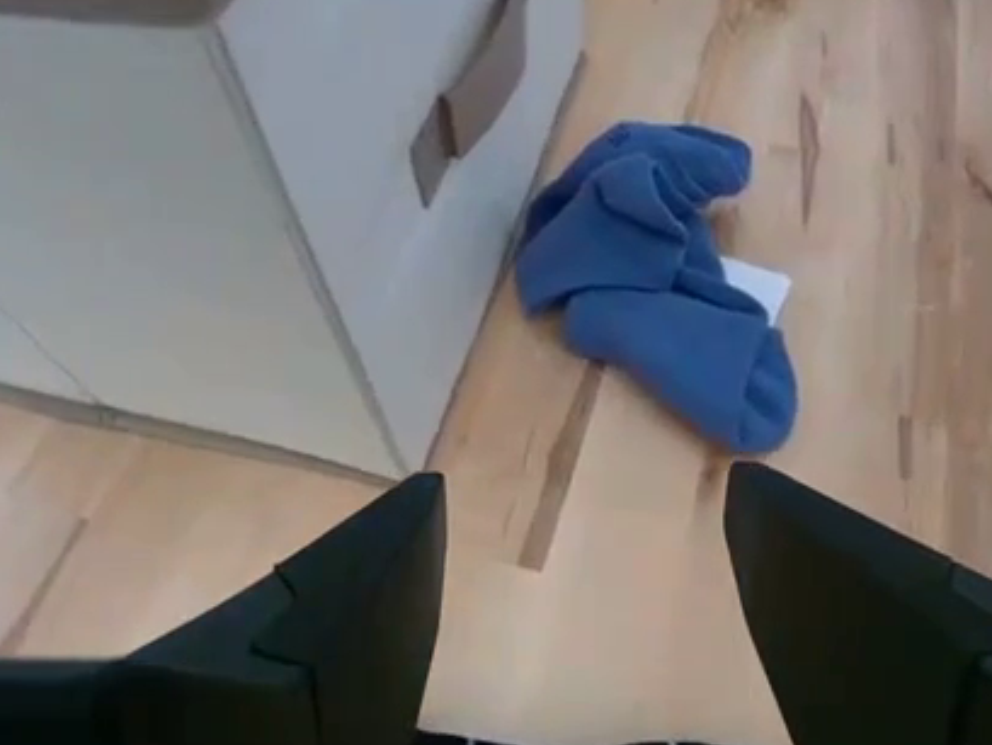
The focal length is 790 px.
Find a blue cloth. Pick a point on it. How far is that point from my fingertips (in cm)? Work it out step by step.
Where the fingertips would meet: pixel (595, 511), depth ≈ 11.0 cm
Blue cloth: pixel (617, 258), depth ≈ 33.6 cm
Forward = object depth - fingertip depth = 33.6 - 11.0 = 22.6 cm
Right of the fingertips ≈ 3.0 cm
Down from the fingertips ≈ -6.8 cm
Total distance = sqrt(forward^2 + right^2 + down^2) = sqrt(22.6^2 + 3.0^2 + (-6.8)^2) = 23.8 cm
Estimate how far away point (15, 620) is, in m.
0.298
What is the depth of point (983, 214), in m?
0.382
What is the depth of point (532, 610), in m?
0.288
